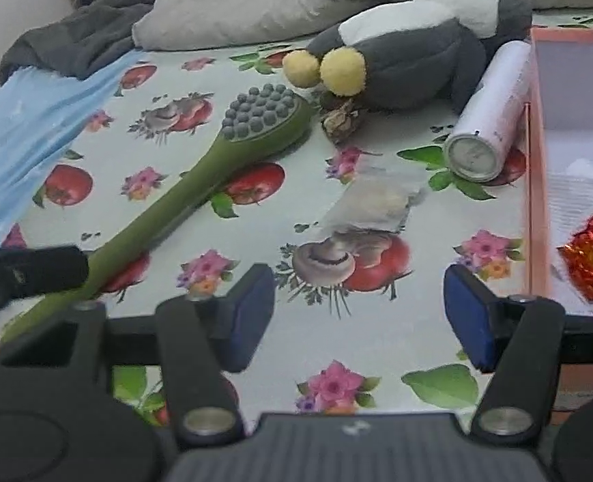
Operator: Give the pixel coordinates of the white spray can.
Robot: (490,120)
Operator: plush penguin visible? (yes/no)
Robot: Yes
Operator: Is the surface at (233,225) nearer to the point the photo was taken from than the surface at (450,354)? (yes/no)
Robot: No
